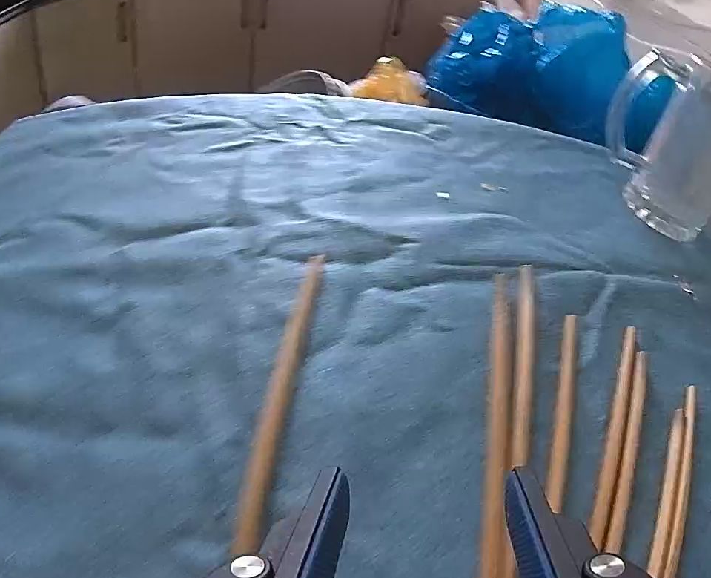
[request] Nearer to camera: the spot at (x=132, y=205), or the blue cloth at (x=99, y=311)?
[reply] Closer: the blue cloth at (x=99, y=311)
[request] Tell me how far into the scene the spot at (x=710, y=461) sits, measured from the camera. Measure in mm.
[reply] 171 millimetres.
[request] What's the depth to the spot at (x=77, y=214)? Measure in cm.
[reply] Roughly 25.0 centimetres from the viewpoint.
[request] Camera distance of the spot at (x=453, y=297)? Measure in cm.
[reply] Looks like 22.9 centimetres.
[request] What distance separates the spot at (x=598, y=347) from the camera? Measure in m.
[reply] Depth: 0.217 metres.
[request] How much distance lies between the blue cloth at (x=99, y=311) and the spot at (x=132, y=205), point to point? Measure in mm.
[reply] ~85 millimetres
